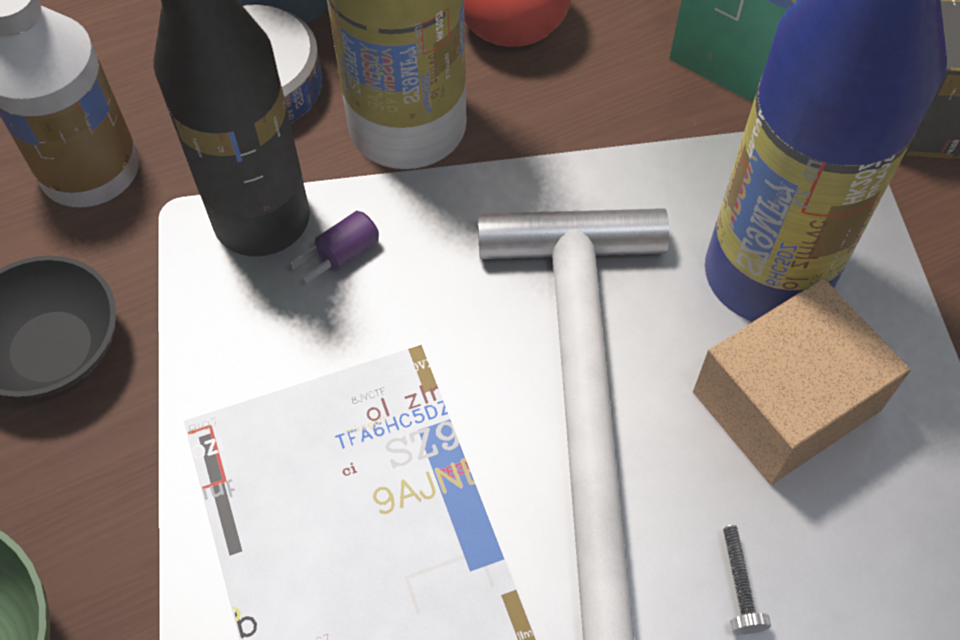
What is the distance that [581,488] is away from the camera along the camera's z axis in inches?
22.59

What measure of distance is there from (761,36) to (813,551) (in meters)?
0.31

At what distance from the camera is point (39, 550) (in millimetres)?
582

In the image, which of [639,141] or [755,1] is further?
[639,141]

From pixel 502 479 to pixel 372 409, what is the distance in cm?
8.0

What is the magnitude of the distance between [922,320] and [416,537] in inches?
12.48

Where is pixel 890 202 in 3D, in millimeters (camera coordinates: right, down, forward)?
(252, -72, 689)

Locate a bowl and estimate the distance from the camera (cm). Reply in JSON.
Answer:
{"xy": [51, 324], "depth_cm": 64.4}

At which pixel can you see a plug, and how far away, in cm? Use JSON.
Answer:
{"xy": [341, 243], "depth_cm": 65.3}

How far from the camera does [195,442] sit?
599 millimetres

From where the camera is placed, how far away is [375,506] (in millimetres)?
581

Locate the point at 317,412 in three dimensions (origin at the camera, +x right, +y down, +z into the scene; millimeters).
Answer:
(-88, 50, 608)

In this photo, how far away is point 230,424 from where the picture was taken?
0.60 meters

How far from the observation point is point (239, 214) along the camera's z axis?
0.63 meters

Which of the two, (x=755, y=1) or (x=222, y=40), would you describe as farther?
(x=755, y=1)

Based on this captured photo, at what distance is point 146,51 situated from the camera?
75.2 cm

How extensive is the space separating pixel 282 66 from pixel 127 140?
10.5 centimetres

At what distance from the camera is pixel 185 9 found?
516 mm

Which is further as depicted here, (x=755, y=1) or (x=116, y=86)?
(x=116, y=86)
